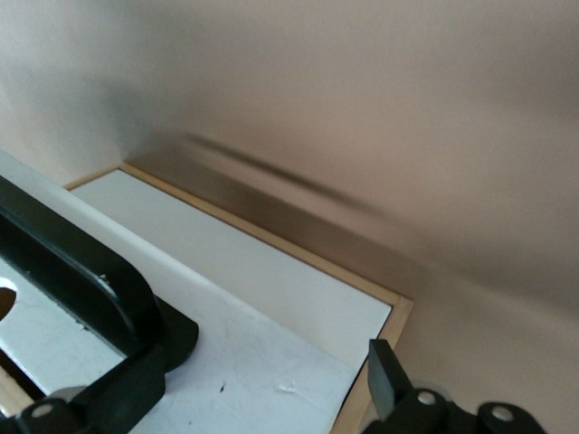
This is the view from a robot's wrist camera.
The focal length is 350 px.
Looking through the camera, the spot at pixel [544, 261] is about 196 millimetres away.
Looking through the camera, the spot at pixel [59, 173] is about 510 millimetres away.
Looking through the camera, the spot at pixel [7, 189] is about 177 millimetres away.
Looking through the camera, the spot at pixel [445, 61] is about 173 millimetres away.
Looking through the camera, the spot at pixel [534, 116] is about 164 millimetres away.
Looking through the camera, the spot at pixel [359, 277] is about 279 millimetres away.
